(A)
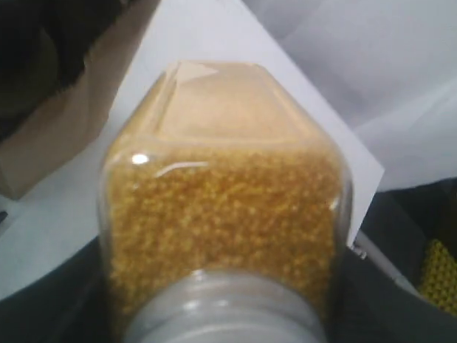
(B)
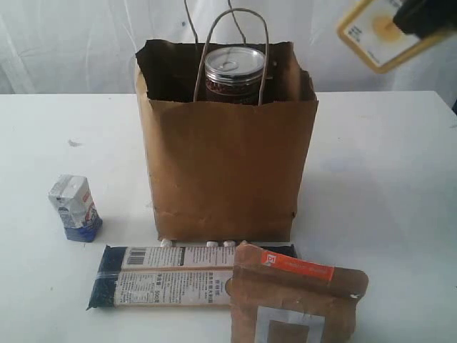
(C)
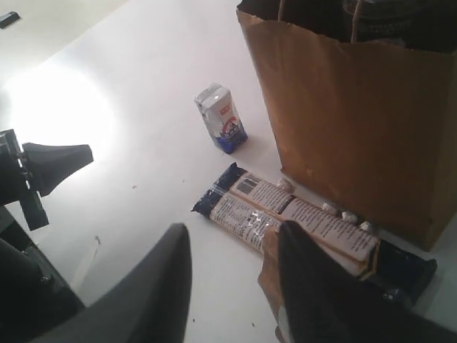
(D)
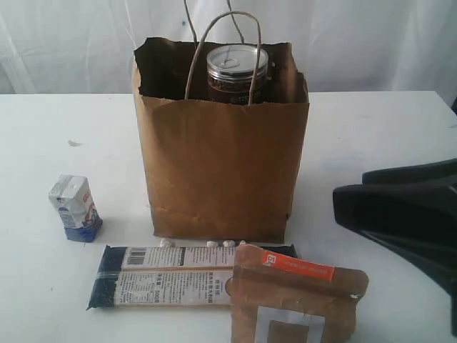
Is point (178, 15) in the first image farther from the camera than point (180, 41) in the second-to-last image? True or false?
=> False.
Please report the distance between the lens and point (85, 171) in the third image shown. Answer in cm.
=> 64.7 cm.
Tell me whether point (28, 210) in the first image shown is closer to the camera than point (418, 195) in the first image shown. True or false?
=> True.
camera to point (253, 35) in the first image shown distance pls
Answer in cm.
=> 65.6 cm.
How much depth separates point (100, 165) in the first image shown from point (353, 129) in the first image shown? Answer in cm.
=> 36.0 cm.
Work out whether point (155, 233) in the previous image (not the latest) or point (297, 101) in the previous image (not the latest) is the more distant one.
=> Point (155, 233) in the previous image (not the latest).
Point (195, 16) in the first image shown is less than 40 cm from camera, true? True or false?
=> False.
